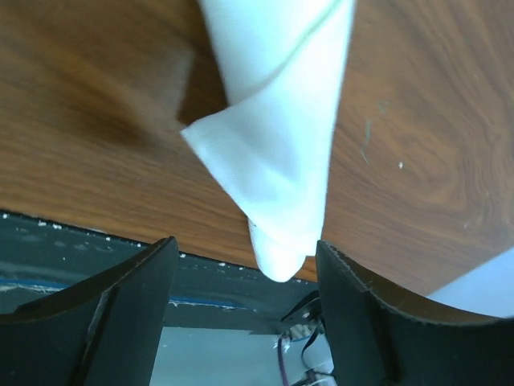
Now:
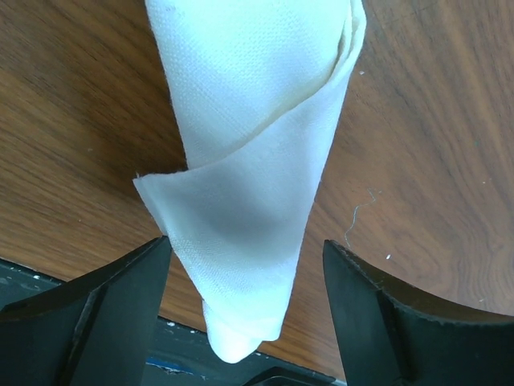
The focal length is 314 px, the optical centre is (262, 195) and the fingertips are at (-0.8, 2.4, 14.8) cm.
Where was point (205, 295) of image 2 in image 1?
[252, 218]
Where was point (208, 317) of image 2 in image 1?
[256, 240]
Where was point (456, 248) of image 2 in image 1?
[459, 146]
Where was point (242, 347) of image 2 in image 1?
[289, 264]
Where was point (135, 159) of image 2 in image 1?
[180, 113]
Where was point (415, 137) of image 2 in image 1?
[412, 44]
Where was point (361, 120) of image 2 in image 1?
[364, 37]
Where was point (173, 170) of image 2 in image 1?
[217, 110]
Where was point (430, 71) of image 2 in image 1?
out of view
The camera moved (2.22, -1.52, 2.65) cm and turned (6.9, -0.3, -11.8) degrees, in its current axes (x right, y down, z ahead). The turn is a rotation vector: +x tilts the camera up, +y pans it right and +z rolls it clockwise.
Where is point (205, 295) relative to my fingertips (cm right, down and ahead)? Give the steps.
Match in image 1: (252, 218)
Lens distortion: small
Corrected for the turn = (252, 218) rotated by (-6.9, 0.3, 11.8) degrees = (245, 254)
Shift in y = 254 - 295 = -41 px
Pixels from centre = 254 - 195 = 59 px
Depth = (focal length * move down - pixels from centre * move ahead) / shift = (314 * (-1.52) - 59 * 2.65) / (-41) = (-477.28 - 156.35) / (-41) = -633.63 / (-41) = 15.5 cm
Right of the camera = (x - centre x) * depth / focal length = (205 - 262) * 15.5 / 314 = -2.8 cm
Down from the camera = (y - centre y) * depth / focal length = (295 - 195) * 15.5 / 314 = 4.9 cm
From the fingertips = (right, down, depth) - fingertips = (-2.8, 4.9, 15.5) - (-0.8, 2.4, 14.8) = (-2.0, 2.5, 0.7) cm
Would the fingertips close on that exact spot? no
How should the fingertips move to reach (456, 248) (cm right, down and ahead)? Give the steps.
Match in image 1: (459, 146)
Lens distortion: small
Corrected for the turn = (459, 146) rotated by (-6.9, 0.3, 11.8) degrees = (463, 225)
Shift in y = 225 - 248 = -23 px
Pixels from centre = 225 - 195 = 30 px
Depth = (focal length * move down - pixels from centre * move ahead) / shift = (314 * (-1.52) - 30 * 2.65) / (-23) = (-477.28 - 79.5) / (-23) = -556.78 / (-23) = 24.2 cm
Right of the camera ≈ 15.2 cm
Down from the camera ≈ 4.2 cm
From the fingertips = (right, down, depth) - fingertips = (15.2, 4.2, 24.2) - (-0.8, 2.4, 14.8) = (16.0, 1.8, 9.4) cm
Would the fingertips close on that exact spot? no
